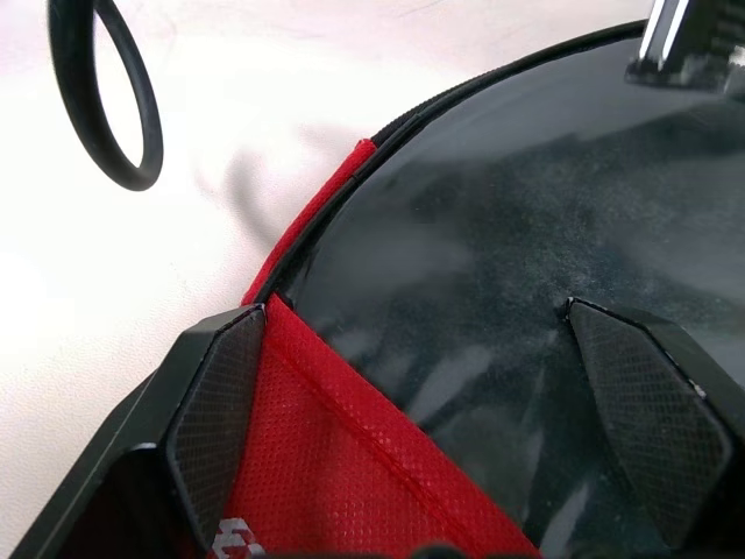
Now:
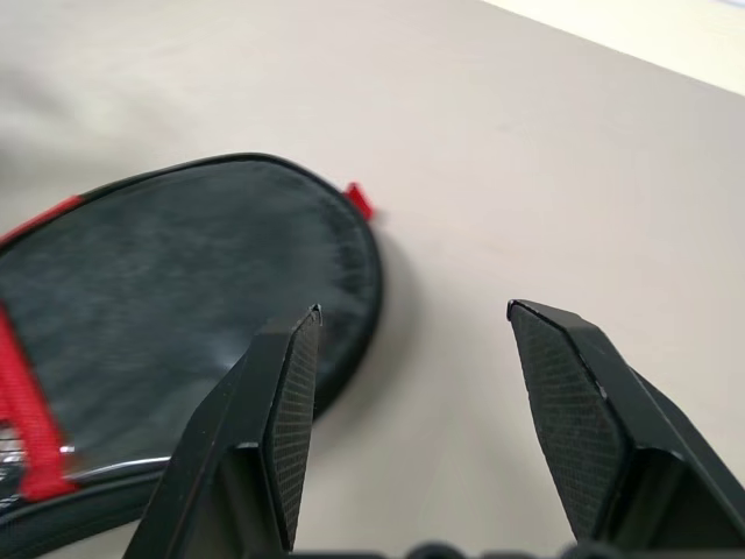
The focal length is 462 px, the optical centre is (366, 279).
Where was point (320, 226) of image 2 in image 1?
out of view
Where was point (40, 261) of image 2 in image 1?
[404, 234]
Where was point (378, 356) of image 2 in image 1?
out of view
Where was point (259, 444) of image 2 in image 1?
on the gripper
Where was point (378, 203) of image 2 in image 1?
out of view
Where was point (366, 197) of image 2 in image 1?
out of view
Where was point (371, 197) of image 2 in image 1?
out of view
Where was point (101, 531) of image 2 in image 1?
out of view
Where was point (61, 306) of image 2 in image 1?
[506, 328]
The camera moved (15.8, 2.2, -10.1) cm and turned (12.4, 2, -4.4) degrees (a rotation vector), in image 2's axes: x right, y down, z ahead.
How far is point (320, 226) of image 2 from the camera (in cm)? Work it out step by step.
Match in image 1: out of view, so can't triangulate
Depth ≈ 22.7 cm
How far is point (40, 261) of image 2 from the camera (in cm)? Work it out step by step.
Match in image 1: (404, 234)
Lens distortion: small
Without the rotation = (404, 234) rotated by (-12.4, -2, 4.4) degrees = (387, 337)
Shift in x = 387 - 40 = 347 px
Pixels from centre = 387 - 366 = 21 px
Depth = (focal length × move right - pixels from centre × move ahead) / shift = (462 × 15.8 - 21 × (-10.1)) / 347 = (7299.6 - (-212.1)) / 347 = 7511.7 / 347 = 21.6 cm
